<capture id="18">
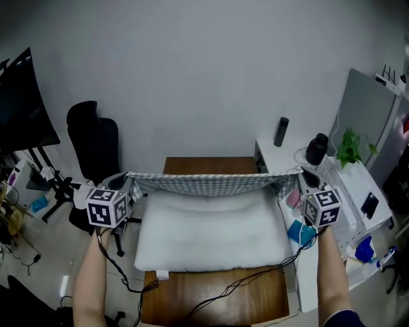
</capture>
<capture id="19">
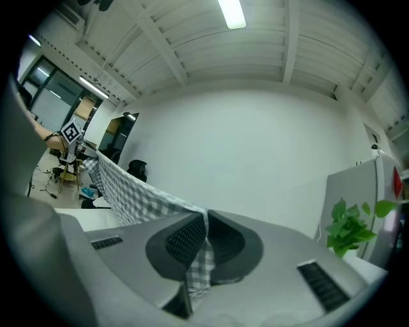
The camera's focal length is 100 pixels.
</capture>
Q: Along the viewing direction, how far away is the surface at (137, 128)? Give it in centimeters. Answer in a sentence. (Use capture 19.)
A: The range from the camera to the surface at (137, 128) is 160.4 cm.
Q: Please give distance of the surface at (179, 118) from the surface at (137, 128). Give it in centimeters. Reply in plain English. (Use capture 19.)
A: Straight-line distance, the surface at (179, 118) to the surface at (137, 128): 104.4 cm.
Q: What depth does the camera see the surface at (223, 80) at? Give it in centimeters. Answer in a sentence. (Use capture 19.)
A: From the lens, the surface at (223, 80) is about 120.8 cm away.
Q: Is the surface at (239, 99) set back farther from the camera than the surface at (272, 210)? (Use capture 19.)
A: yes
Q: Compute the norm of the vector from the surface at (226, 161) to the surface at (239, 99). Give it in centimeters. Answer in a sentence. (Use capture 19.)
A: The 3D distance between the surface at (226, 161) and the surface at (239, 99) comes to 80.8 cm.
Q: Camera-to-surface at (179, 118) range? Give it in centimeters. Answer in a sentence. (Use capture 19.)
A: The distance from the camera to the surface at (179, 118) comes out to 123.5 cm.
